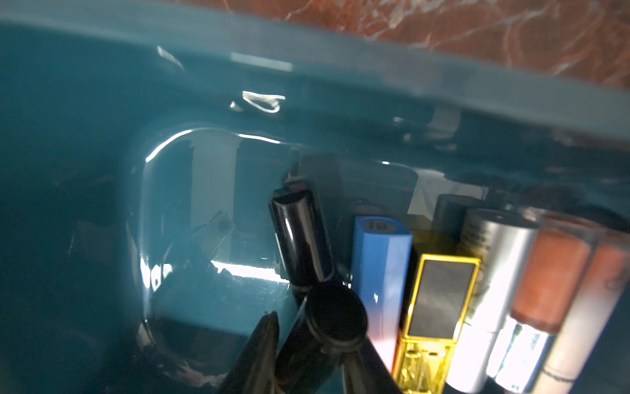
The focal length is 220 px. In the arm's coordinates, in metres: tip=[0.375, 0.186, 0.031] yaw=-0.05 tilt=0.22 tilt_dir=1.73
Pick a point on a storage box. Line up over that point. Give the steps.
Storage box: pixel (102, 136)
Spot straight below the gripper: (309, 323)
Error right in the picture ≈ -0.073 m
Error up in the picture ≈ 0.072 m
Picture right, in the arm's axes = (cos(yaw), sin(yaw)) = (cos(-0.05), sin(-0.05)) = (0.999, -0.050)
Picture up, in the arm's axes = (-sin(yaw), cos(yaw)) = (0.050, 0.999)
Move = error right × picture right + error up × picture up = -0.073 × (0.999, -0.050) + 0.072 × (0.050, 0.999) = (-0.069, 0.076) m
Goal = tip + move = (0.375, 0.186) + (-0.069, 0.076) = (0.306, 0.262) m
Distance to move = √((-0.069)² + 0.076²) = 0.103 m
Lined up to begin with (within 0.02 m)? 0.103 ≥ 0.02, so no
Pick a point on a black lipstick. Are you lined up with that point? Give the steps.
Black lipstick: pixel (335, 314)
Spot straight below the gripper: (309, 323)
Error right in the picture ≈ 0.009 m
Error up in the picture ≈ 0.023 m
Picture right, in the arm's axes = (cos(yaw), sin(yaw)) = (cos(-0.05), sin(-0.05)) = (0.999, -0.050)
Picture up, in the arm's axes = (-sin(yaw), cos(yaw)) = (0.050, 0.999)
Move = error right × picture right + error up × picture up = 0.009 × (0.999, -0.050) + 0.023 × (0.050, 0.999) = (0.010, 0.023) m
Goal = tip + move = (0.375, 0.186) + (0.010, 0.023) = (0.385, 0.209) m
Distance to move = √(0.010² + 0.023²) = 0.025 m
Lined up (within 0.02 m)? 0.025 ≥ 0.02, so no
